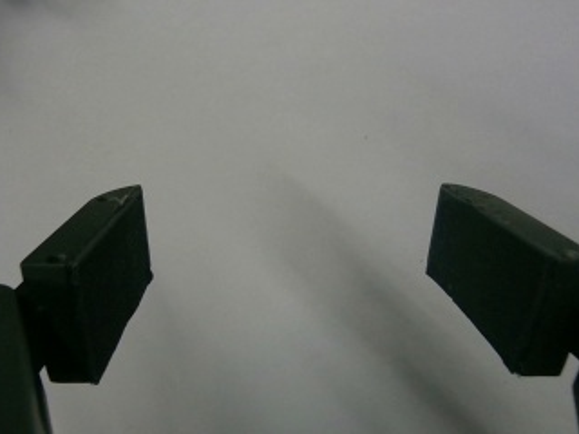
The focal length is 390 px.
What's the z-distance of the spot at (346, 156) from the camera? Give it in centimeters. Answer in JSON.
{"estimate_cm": 16.9}
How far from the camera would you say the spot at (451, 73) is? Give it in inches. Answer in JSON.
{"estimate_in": 7.0}
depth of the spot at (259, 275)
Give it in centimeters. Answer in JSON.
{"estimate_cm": 15.4}
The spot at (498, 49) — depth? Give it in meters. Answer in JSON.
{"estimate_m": 0.177}
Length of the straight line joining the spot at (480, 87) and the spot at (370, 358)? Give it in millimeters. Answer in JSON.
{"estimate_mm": 121}
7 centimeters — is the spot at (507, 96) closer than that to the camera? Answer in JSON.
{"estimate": false}
